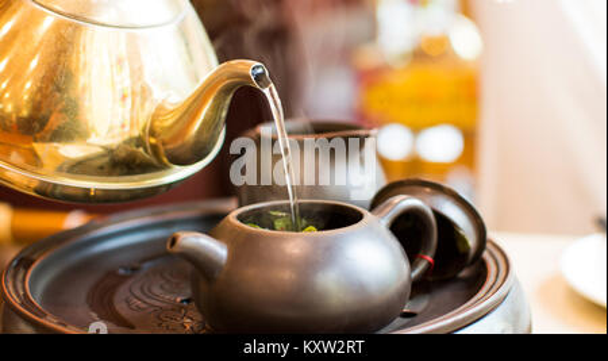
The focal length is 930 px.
1. depth check: the teapot handle at x=424, y=218 vs the ceramic teapot at x=306, y=269, which is farther
teapot handle
2. From the camera, how far is the kettle spout at x=201, y=115? (in cm) Leave out the unit.
53.3
3. Which one's nearer, the spot at x=4, y=110 or the spot at x=110, y=238?
spot at x=4, y=110
4. Quick one: depth of the spot at x=126, y=88? (in cm) Leave out the unit.
53.4
5. Calculate the distance from the ceramic teapot at x=306, y=269 to the kettle spout at x=201, y=115. (in cm) Leave out the unit.
12.8
6. Where along the depth axis is the spot at x=96, y=143, counting from the camera? (in cm) Leave out the unit.
53.0
